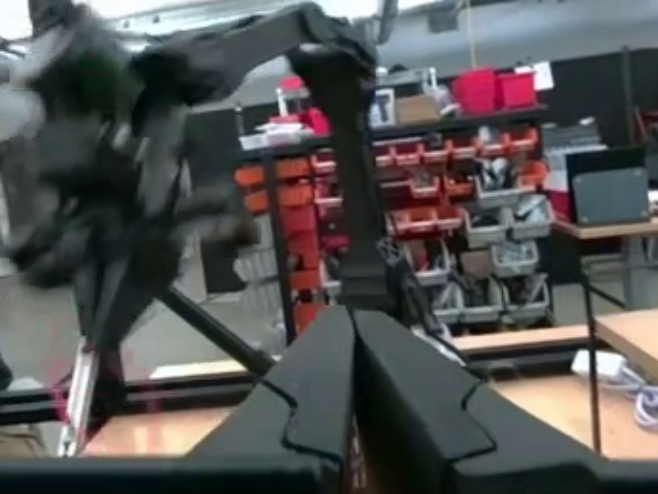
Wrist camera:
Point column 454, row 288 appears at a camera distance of 233 cm.
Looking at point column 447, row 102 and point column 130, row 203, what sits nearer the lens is point column 130, row 203.
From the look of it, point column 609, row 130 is 362 cm from the camera.
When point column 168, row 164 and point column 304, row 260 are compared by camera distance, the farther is point column 304, row 260.
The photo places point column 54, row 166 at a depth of 37 cm.
